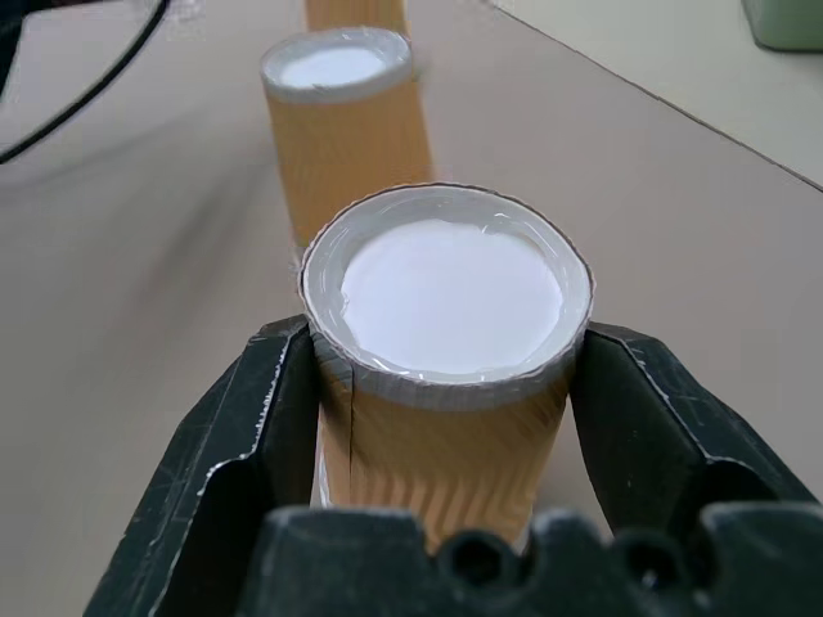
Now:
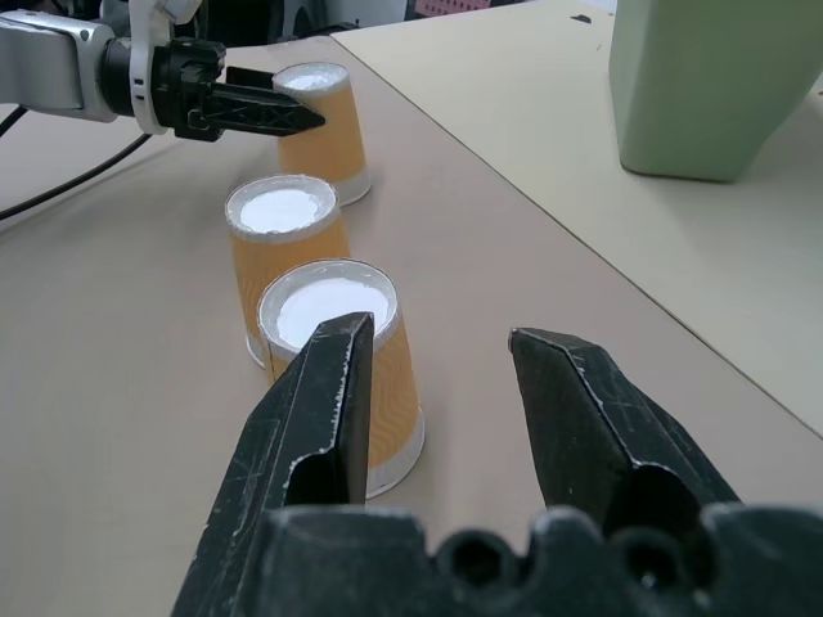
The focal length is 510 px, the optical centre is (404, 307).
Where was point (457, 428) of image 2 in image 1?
hidden
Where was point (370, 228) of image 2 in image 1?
[439, 128]
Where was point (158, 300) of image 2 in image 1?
[193, 216]
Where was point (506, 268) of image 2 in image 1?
[613, 164]
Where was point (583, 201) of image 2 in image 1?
[703, 85]
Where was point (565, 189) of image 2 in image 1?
[678, 74]
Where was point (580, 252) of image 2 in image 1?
[709, 142]
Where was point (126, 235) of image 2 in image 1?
[158, 151]
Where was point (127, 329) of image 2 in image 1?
[158, 249]
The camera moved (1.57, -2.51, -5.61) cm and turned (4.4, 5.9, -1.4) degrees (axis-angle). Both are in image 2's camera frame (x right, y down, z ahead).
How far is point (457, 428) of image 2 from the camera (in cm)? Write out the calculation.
Same point in image 1: hidden, so can't triangulate
Depth ≈ 24.3 cm
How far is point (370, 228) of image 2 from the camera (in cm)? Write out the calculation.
Same point in image 1: (439, 128)
Lens distortion: small
With the camera's turn undone = (439, 128) rotated by (-4.4, -5.9, 1.4) degrees = (390, 172)
Shift in y = 172 - 228 = -56 px
Pixels from centre = 172 - 307 = -135 px
Depth = (focal length * move down - pixels from centre * move ahead) / shift = (510 * (-2.51) - (-135) * (-5.61)) / (-56) = (-1280.1 - 757.35) / (-56) = -2037.45 / (-56) = 36.4 cm
